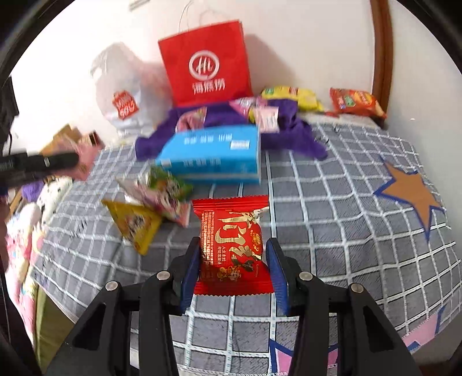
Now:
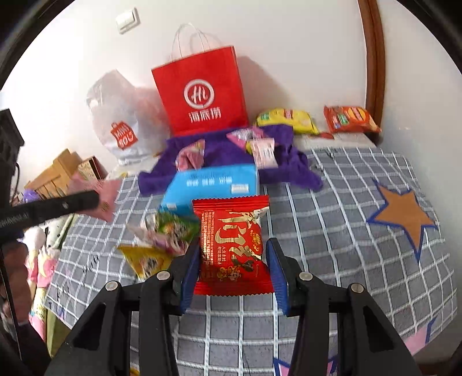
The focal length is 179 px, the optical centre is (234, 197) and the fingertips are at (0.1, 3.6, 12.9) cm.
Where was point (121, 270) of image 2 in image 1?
[106, 232]
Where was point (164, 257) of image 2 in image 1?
[152, 215]
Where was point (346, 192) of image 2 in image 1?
[352, 163]
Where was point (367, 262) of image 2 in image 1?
[376, 234]
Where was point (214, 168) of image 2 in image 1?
[214, 129]
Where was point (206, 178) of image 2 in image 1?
[205, 136]
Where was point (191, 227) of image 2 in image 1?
[184, 187]
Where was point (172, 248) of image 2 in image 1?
[162, 205]
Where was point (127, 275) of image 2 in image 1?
[112, 237]
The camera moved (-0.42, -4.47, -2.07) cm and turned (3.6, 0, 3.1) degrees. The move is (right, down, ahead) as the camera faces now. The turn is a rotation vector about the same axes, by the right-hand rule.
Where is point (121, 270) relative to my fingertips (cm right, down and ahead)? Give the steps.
Match in image 1: (106, 232)
Lens distortion: too large to triangulate
Estimated depth ≈ 24.6 cm
Right of the camera ≈ -19.9 cm
Down from the camera ≈ 12.8 cm
From the fingertips = (right, down, depth) - fingertips = (-19.9, 12.8, 24.6) - (0.1, 3.6, 12.9) = (-20.0, 9.2, 11.7) cm
If I closed now, would that point be between the fingertips? no
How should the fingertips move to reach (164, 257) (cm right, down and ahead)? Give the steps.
Match in image 1: (152, 215)
Lens distortion: too large to triangulate
Estimated depth ≈ 24.3 cm
Right of the camera ≈ -10.6 cm
Down from the camera ≈ 9.1 cm
From the fingertips = (right, down, depth) - fingertips = (-10.6, 9.1, 24.3) - (0.1, 3.6, 12.9) = (-10.7, 5.5, 11.4) cm
If I closed now, would that point be between the fingertips? no
